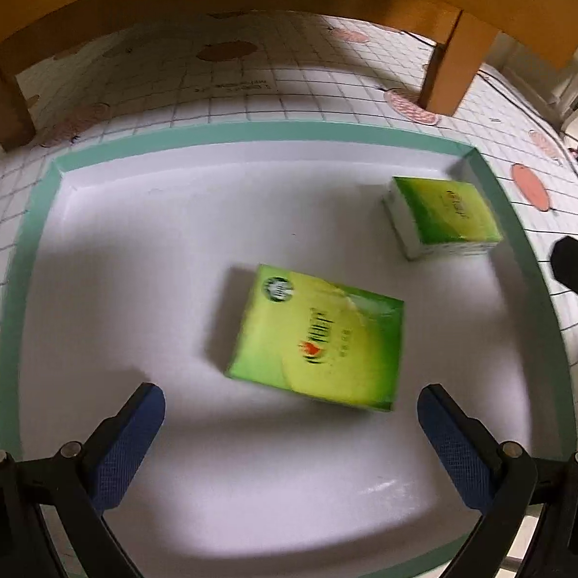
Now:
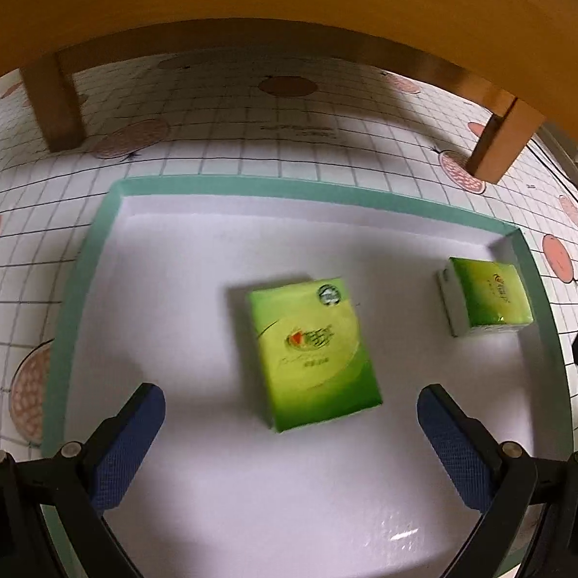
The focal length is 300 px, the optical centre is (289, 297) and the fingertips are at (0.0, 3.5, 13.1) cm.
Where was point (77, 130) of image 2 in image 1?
[25, 127]
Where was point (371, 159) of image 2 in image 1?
[308, 102]
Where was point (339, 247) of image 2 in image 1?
[273, 186]
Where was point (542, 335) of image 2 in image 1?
[519, 259]
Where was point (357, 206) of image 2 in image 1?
[287, 141]
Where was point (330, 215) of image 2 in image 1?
[260, 153]
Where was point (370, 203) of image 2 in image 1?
[300, 135]
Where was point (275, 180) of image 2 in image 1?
[203, 128]
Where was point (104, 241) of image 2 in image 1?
[45, 217]
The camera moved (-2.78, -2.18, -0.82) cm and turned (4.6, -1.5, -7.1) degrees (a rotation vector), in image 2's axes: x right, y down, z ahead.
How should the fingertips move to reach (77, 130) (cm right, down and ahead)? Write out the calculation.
Match in image 1: (25, 127)
Lens distortion: too large to triangulate
Estimated depth ≈ 17.6 cm
Right of the camera ≈ -18.0 cm
Down from the camera ≈ -14.2 cm
Offset = (right, down, depth) - fingertips = (-18.0, -14.2, 17.6) - (0.0, 3.5, 13.1) = (-18.0, -17.7, 4.5) cm
Between the fingers? no
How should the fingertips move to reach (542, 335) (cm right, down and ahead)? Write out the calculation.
Match in image 1: (519, 259)
Lens distortion: too large to triangulate
Estimated depth ≈ 15.1 cm
Right of the camera ≈ 17.7 cm
Down from the camera ≈ 2.7 cm
Offset = (right, down, depth) - fingertips = (17.7, 2.7, 15.1) - (0.0, 3.5, 13.1) = (17.7, -0.8, 2.0) cm
Between the fingers? no
